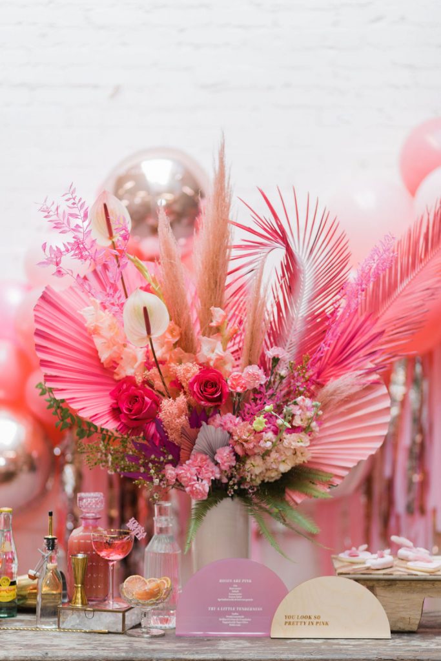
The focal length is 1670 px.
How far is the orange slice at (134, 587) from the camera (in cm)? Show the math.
Opposite edges: (121, 586), (144, 586)
Physical span: about 5.0 cm
Span in pixels = 144 - 121 = 23 px
Distance from the camera = focal length * physical span / span in pixels = 1670 * 5.0 / 23 = 363.0 cm
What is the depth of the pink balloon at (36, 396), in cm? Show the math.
Opposite edges: (36, 370), (53, 427)
Physical span: about 14.8 cm
Span in pixels = sqrt((53 - 36)^2 + (427 - 370)^2) = 59 px
Distance from the camera = focal length * physical span / span in pixels = 1670 * 14.8 / 59 = 418.9 cm
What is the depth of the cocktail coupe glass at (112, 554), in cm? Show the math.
Opposite edges: (112, 529), (112, 609)
Physical span: about 17.8 cm
Span in pixels = 609 - 529 = 80 px
Distance from the camera = focal length * physical span / span in pixels = 1670 * 17.8 / 80 = 371.6 cm
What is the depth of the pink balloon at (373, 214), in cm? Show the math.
Opposite edges: (333, 181), (367, 256)
Physical span: about 20.1 cm
Span in pixels = sqrt((367 - 333)^2 + (256 - 181)^2) = 82 px
Distance from the camera = focal length * physical span / span in pixels = 1670 * 20.1 / 82 = 409.4 cm
